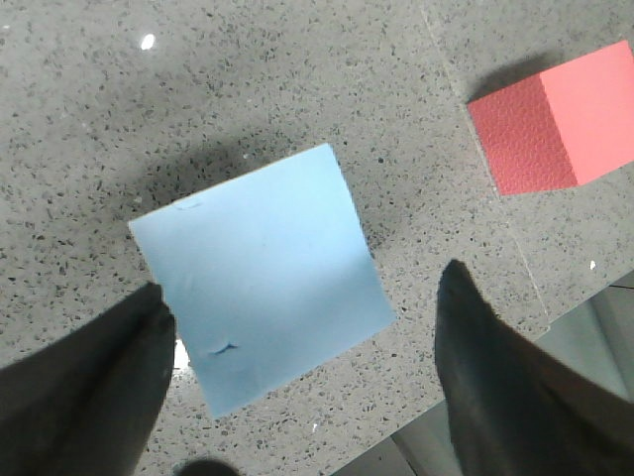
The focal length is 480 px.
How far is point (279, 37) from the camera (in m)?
0.264
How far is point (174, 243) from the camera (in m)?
0.129
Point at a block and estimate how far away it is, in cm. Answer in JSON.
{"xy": [556, 129], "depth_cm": 24.0}
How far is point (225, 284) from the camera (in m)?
0.133
